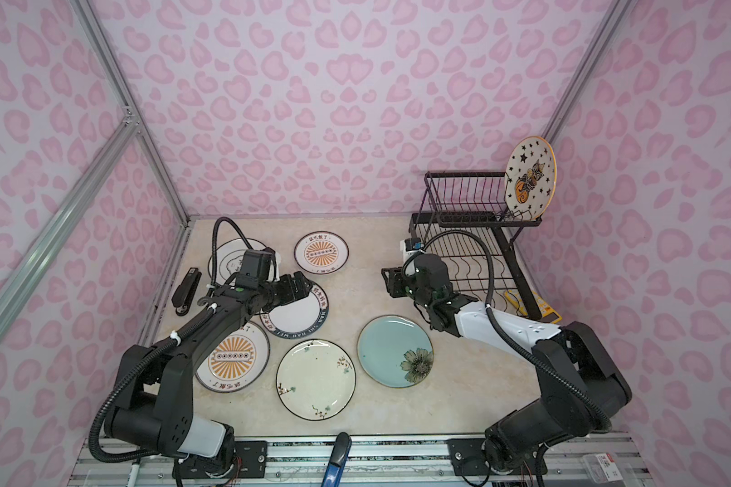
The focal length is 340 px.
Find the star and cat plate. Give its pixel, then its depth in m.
(530, 168), 0.901 m
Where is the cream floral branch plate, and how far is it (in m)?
(316, 379), 0.856 m
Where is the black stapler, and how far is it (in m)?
(192, 278), 1.038 m
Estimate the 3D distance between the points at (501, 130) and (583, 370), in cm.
75.8
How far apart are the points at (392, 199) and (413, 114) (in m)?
0.314
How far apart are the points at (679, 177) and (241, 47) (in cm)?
99.3
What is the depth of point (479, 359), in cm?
89.7
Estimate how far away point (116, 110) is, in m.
0.898
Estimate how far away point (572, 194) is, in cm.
95.4
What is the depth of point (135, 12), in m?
0.781
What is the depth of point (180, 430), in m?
0.453
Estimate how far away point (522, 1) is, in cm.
77.4
